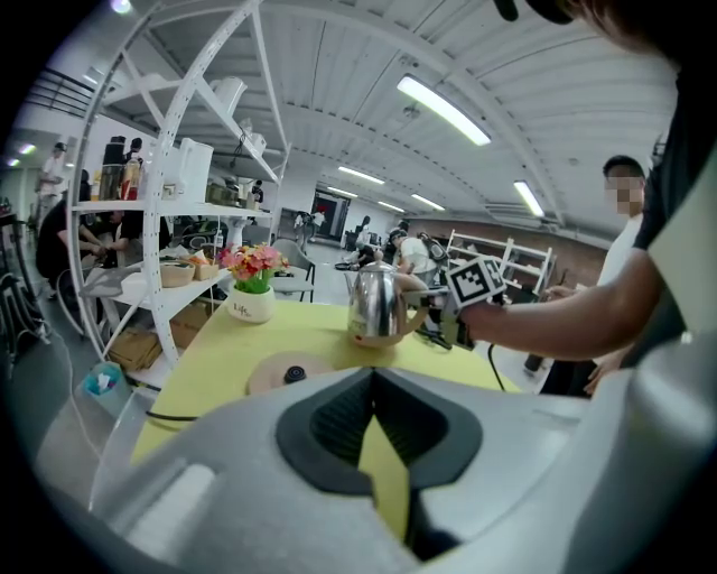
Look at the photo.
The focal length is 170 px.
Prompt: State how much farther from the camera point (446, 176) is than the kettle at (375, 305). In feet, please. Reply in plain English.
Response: Just about 8.9 feet.

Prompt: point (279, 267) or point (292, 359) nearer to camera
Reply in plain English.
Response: That's point (292, 359).

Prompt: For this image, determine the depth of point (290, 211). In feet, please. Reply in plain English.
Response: Maybe 15.9 feet.

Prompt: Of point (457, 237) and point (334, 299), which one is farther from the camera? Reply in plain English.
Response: It would be point (457, 237).

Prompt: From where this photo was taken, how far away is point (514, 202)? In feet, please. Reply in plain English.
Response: 9.7 feet from the camera.

